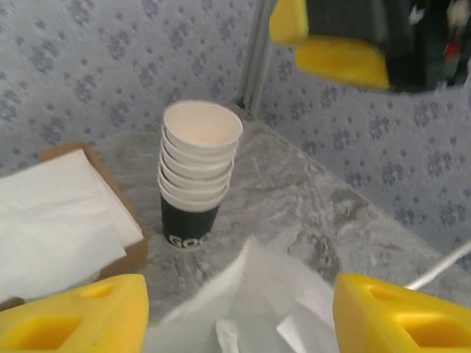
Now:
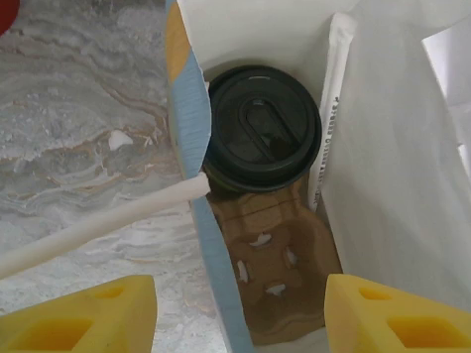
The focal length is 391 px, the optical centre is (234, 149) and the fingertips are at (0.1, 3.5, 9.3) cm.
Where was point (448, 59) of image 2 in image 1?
[301, 338]
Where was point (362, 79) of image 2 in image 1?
out of view
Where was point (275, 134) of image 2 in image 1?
out of view
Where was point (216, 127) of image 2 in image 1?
out of view
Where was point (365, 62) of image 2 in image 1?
out of view
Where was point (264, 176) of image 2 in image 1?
out of view
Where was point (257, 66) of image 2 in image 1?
out of view
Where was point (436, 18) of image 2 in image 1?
[280, 309]
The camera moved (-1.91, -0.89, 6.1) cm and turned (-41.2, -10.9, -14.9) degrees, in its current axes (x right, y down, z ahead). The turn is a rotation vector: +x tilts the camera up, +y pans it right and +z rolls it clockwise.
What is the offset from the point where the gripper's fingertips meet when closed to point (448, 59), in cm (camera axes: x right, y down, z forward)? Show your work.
Same point in image 1: (301, 338)
Lens distortion: small
Without the rotation = (301, 338) rotated by (41.2, 10.9, 14.9) degrees = (361, 66)
Shift in x = 361 − 448 = -87 px
Pixels from centre = 361 − 234 = 127 px
Depth = (focal length × move right − pixels from centre × move ahead) / shift = (391 × (-1.91) − 127 × 6.1) / (-87) = (-746.81 − 774.7) / (-87) = -1521.51 / (-87) = 17.5 cm
Right of the camera = (x − centre x) × depth / focal length = (448 − 234) × 17.5 / 391 = 9.6 cm
Down from the camera = (y − centre y) × depth / focal length = (59 − 149) × 17.5 / 391 = -4.0 cm
Offset = (right, down, depth) − fingertips = (9.6, -4.0, 17.5) − (0.1, 3.5, 9.3) = (9.5, -7.5, 8.2) cm
Between the fingers? no
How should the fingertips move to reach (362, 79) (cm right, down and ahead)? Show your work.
Same point in image 1: out of view, so can't triangulate
Depth by eye ≈ 23.3 cm
Right of the camera = (x − centre x) × depth / focal length = (362 − 234) × 23.3 / 391 = 7.6 cm
Down from the camera = (y − centre y) × depth / focal length = (79 − 149) × 23.3 / 391 = -4.2 cm
Offset = (right, down, depth) − fingertips = (7.6, -4.2, 23.3) − (0.1, 3.5, 9.3) = (7.5, -7.7, 14.0) cm
Between the fingers? no
